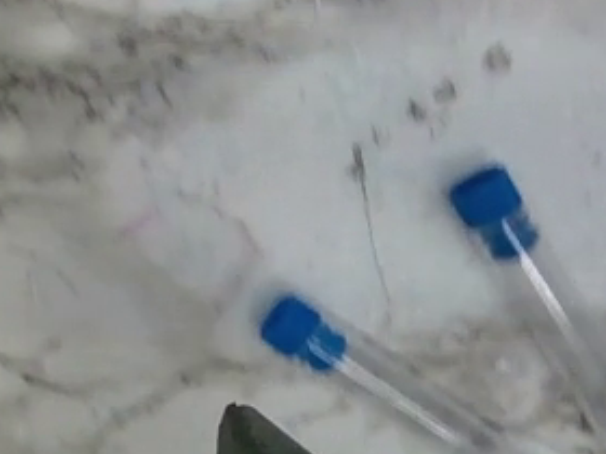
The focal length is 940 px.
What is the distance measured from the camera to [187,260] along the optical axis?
0.217m

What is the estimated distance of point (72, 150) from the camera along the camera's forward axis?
8.22 inches

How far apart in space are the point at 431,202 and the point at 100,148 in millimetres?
75

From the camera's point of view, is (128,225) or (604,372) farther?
(604,372)

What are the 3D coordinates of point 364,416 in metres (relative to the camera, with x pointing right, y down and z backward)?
(0.014, 0.045, -0.229)

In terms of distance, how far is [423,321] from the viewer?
0.744ft

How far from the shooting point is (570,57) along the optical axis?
0.220 m

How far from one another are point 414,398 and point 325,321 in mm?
29

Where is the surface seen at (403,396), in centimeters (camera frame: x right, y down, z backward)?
(2.3, 4.0, -22.9)

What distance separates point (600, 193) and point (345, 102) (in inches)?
2.34

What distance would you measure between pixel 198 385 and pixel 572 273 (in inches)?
3.44

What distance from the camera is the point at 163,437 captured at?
224 millimetres

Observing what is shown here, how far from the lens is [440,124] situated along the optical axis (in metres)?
0.219

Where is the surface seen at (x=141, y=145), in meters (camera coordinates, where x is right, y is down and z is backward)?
(-0.036, -0.018, -0.211)

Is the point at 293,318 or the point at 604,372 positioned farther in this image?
the point at 604,372

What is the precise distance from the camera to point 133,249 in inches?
8.45

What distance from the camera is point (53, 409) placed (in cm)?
21.9

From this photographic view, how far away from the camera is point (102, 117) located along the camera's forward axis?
8.21 inches

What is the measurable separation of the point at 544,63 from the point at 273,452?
13.1 cm

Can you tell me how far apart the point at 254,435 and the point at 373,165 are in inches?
4.10
